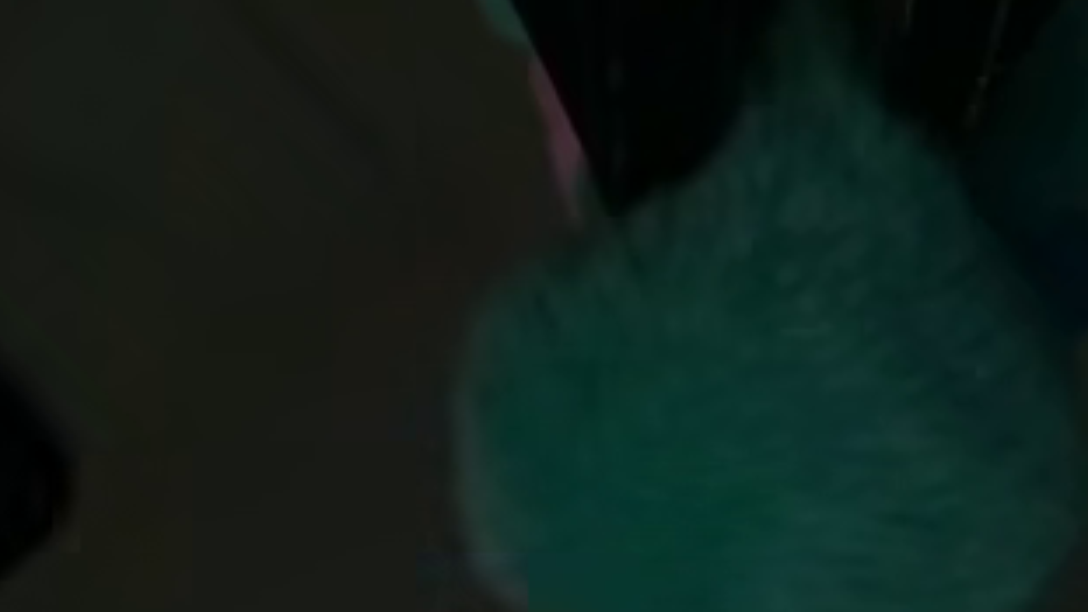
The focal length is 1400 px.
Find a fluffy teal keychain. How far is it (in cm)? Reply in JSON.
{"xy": [767, 428], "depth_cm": 8.9}
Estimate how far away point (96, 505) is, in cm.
73.7
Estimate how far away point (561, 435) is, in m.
0.099
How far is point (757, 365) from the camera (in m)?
0.088
